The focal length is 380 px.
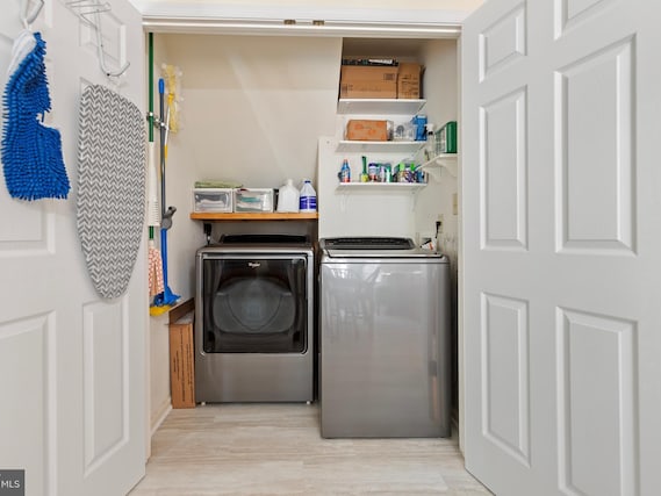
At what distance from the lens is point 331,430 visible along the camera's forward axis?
6.30 ft

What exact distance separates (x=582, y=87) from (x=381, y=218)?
1626 millimetres

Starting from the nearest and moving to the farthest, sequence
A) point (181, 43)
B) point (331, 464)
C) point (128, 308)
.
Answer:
point (128, 308) → point (331, 464) → point (181, 43)

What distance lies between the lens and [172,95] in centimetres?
206

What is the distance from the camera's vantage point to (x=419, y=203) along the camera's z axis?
8.51 feet

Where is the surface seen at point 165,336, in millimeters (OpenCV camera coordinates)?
(-969, 518, 2164)

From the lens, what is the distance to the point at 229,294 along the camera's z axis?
2.31 m

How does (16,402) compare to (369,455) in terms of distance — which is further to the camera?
(369,455)

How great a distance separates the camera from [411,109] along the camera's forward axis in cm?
253

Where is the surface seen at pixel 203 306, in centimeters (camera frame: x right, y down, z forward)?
(-78, 36, 229)

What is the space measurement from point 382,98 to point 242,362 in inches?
75.0

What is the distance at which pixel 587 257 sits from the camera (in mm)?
1129

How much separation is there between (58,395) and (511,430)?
154 cm

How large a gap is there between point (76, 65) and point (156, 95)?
0.80 metres

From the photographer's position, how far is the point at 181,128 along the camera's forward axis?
7.67ft

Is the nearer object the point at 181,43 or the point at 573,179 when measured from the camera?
the point at 573,179

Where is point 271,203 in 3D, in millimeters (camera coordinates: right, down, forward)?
(-424, -314, 2655)

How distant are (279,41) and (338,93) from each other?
48 cm

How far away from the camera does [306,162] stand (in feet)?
9.20

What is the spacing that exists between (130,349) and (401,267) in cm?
129

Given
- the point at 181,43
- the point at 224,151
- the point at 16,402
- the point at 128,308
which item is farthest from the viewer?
the point at 224,151

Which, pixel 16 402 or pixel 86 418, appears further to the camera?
pixel 86 418

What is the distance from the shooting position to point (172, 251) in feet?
7.18
